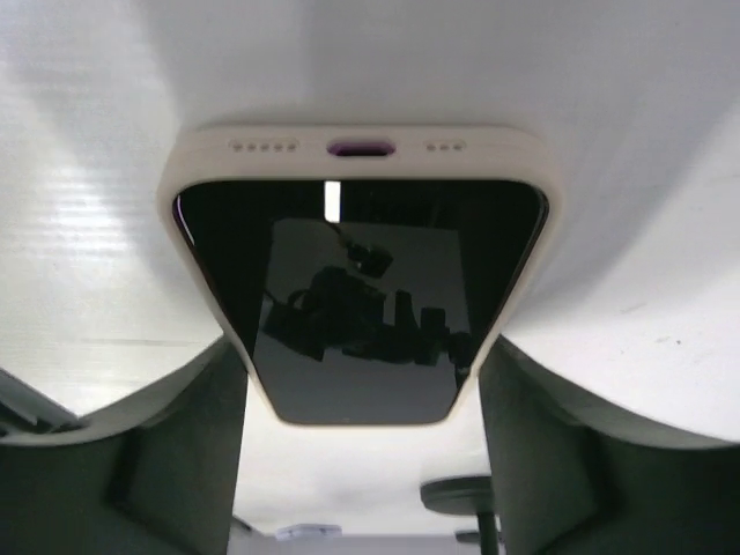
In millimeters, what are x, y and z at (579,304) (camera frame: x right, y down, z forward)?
(58, 6, 126)

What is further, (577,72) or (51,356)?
(51,356)

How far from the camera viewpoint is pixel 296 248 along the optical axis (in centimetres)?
8.8

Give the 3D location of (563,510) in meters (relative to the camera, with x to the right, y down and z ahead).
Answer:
(0.033, 0.039, 0.078)

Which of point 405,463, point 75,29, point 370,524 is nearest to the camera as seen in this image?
point 75,29

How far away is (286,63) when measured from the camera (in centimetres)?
7.0

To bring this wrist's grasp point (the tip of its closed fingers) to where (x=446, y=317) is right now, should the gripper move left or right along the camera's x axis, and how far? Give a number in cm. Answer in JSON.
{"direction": "right", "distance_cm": 1.9}

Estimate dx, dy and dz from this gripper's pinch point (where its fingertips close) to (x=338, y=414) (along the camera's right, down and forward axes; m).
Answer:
(-0.011, 0.031, 0.018)

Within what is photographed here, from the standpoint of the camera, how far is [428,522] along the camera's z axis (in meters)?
0.60

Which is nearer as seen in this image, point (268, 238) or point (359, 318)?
point (268, 238)

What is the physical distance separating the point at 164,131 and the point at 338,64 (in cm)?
3.5

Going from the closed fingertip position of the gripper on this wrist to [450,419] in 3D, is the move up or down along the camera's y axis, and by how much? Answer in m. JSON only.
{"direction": "down", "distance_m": 0.034}

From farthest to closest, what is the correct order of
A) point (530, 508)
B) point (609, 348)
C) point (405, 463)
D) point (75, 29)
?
point (405, 463) → point (609, 348) → point (530, 508) → point (75, 29)

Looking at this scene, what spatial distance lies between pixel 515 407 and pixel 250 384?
0.11 metres

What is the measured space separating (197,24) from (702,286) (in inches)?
5.08

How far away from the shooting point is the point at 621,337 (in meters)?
0.14

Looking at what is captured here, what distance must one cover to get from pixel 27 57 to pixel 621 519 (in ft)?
0.37

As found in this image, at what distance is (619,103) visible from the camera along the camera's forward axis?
74 millimetres

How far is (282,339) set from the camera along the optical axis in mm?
118

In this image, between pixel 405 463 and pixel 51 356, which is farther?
pixel 405 463

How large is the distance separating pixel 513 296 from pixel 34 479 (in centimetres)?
9.0

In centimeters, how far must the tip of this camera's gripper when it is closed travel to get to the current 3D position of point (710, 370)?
12.4

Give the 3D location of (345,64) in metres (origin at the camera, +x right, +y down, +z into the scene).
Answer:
(-0.004, -0.034, 0.070)

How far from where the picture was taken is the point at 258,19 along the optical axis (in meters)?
0.07

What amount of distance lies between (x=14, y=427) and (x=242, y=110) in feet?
0.78

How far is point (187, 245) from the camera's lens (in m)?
0.09

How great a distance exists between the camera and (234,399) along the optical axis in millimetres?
117
